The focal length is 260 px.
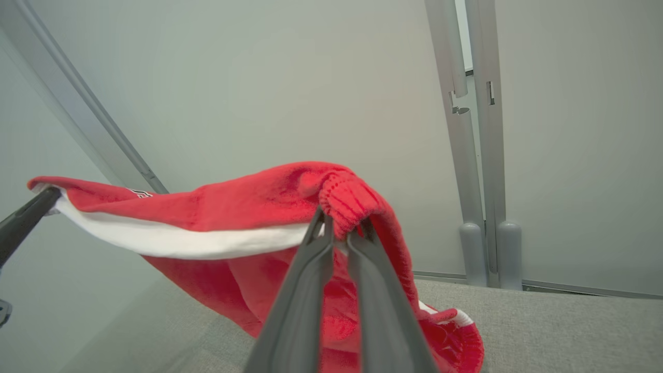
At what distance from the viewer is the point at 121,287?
2.561 feet

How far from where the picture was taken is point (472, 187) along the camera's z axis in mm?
450

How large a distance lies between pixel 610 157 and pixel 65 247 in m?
1.19

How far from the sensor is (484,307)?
0.917 feet

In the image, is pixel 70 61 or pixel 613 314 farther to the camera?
pixel 70 61

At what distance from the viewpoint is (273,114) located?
1.735 ft

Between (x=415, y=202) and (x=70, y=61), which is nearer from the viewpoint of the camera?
(x=415, y=202)

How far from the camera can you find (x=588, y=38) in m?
0.29

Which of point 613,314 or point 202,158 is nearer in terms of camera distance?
point 613,314

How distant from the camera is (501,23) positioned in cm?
31.8

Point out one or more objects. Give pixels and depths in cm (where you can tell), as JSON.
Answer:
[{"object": "metal post", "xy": [492, 156], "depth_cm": 40.9}, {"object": "garment", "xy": [248, 202]}]

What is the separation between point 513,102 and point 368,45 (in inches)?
8.91

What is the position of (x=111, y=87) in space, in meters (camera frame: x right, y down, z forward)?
(-0.610, -0.273, 0.686)

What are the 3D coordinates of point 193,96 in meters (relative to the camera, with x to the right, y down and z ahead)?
(-0.318, -0.208, 0.587)

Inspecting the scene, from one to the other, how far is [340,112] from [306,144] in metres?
0.11

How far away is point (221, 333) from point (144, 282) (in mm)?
704

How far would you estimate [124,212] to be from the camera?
17.0cm

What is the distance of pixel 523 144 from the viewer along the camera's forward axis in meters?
0.38
